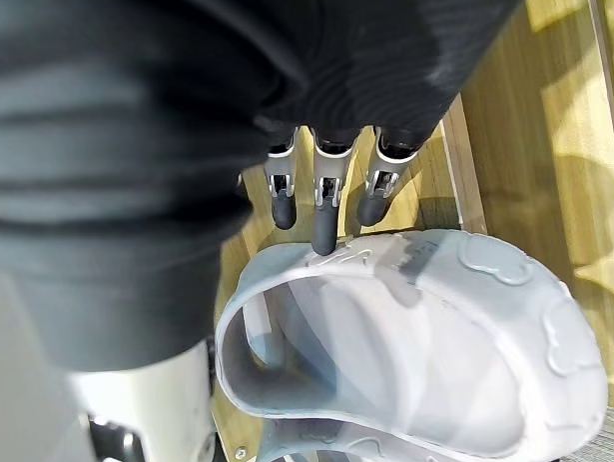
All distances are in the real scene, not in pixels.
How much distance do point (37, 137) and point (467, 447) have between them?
153mm

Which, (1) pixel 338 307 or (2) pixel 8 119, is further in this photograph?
(1) pixel 338 307

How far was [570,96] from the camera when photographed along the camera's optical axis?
19.2 centimetres

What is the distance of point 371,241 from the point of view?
0.140m

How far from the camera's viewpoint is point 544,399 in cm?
9.1

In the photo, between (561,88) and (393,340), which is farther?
(561,88)

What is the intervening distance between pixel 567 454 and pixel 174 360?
12.4 cm

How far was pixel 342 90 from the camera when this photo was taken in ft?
0.211

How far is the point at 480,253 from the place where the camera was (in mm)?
113

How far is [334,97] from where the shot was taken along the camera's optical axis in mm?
66

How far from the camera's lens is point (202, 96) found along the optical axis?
44 mm

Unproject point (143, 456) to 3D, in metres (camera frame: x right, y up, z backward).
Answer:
(-0.031, -0.043, -0.055)

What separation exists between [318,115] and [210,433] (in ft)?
0.260

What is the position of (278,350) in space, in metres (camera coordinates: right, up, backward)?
(-0.019, -0.076, -0.189)

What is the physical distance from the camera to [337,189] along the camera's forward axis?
0.125 m

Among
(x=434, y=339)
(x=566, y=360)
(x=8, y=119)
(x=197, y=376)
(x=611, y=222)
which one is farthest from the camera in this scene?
(x=611, y=222)

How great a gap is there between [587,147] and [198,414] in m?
0.257

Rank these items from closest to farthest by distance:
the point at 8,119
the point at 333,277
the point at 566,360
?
the point at 8,119 → the point at 566,360 → the point at 333,277

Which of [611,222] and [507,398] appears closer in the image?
[507,398]

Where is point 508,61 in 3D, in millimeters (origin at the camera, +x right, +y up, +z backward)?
(138, 116, -211)

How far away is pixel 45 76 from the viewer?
0.034 meters

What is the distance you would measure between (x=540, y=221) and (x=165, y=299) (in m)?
0.261
